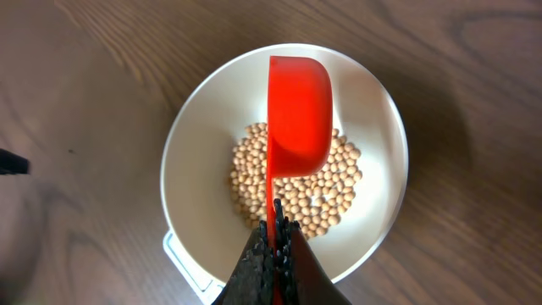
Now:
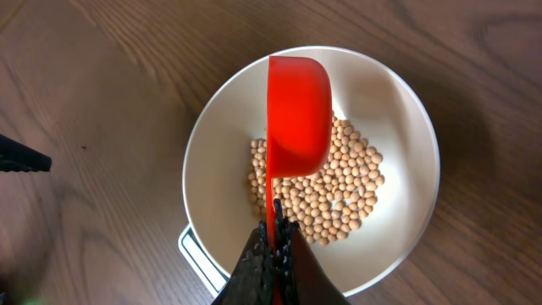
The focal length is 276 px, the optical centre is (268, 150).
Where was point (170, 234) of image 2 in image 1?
[156, 234]
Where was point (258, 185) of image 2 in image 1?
[239, 183]
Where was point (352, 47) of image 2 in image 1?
[333, 45]
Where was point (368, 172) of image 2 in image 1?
[347, 168]
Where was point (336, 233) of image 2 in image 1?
[316, 229]
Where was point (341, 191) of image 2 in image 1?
[320, 187]
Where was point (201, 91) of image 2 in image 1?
[185, 91]
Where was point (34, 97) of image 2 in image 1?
[20, 101]
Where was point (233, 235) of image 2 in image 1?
[213, 234]
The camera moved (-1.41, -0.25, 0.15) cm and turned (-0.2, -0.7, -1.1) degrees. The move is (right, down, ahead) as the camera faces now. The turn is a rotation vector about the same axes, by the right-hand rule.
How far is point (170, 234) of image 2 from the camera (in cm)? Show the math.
In image 1: (156, 234)
Lens distortion: small
Without the rotation = (156, 234) rotated by (0.2, 0.7, 1.1) degrees = (158, 230)
Shift in x = 158 - 170 = -12 px
Pixels from centre = 158 - 268 = -110 px
Depth = (focal length · move right - pixels from centre · move ahead) / shift = (276 · (-1.41) - (-110) · 0.15) / (-12) = (-389.16 - (-16.5)) / (-12) = -372.66 / (-12) = 31.1 cm
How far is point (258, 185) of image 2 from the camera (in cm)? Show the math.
In image 1: (239, 183)
Lens distortion: small
Without the rotation = (239, 183) rotated by (0.2, 0.7, 1.1) degrees = (242, 181)
Shift in x = 242 - 258 = -16 px
Pixels from centre = 242 - 268 = -26 px
Depth = (focal length · move right - pixels from centre · move ahead) / shift = (276 · (-1.41) - (-26) · 0.15) / (-16) = (-389.16 - (-3.9)) / (-16) = -385.26 / (-16) = 24.1 cm
